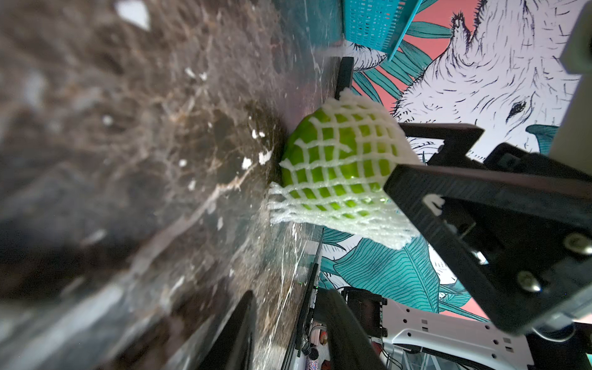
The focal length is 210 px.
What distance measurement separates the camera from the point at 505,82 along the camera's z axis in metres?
0.58

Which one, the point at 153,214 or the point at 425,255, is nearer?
the point at 153,214

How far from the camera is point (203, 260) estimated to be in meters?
0.07

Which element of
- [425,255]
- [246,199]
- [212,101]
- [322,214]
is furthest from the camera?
[425,255]

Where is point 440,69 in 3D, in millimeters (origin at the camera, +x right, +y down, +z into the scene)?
(414, -311, 611)

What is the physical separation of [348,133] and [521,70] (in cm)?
77.4

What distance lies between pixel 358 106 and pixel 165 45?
0.10 meters

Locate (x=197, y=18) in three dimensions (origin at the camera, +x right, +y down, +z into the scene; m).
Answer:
(-0.025, -0.040, 0.053)

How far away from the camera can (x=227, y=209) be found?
3.23 inches

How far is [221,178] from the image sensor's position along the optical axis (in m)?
0.07

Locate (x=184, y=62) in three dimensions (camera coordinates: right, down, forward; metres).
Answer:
(-0.028, -0.028, 0.051)

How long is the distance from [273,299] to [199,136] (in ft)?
0.50

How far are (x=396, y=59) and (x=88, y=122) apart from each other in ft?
2.52

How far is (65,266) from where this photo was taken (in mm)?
33

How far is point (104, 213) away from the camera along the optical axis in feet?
0.12

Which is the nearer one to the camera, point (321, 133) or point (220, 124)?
point (220, 124)

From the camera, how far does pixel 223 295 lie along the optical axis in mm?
89

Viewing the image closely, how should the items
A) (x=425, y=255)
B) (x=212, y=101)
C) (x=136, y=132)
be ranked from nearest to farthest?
(x=136, y=132)
(x=212, y=101)
(x=425, y=255)

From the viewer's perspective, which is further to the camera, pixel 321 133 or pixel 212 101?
pixel 321 133

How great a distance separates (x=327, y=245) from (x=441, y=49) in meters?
0.66

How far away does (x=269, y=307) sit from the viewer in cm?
16.6

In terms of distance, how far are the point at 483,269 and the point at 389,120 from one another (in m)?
0.08

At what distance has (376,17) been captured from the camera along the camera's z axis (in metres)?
0.34
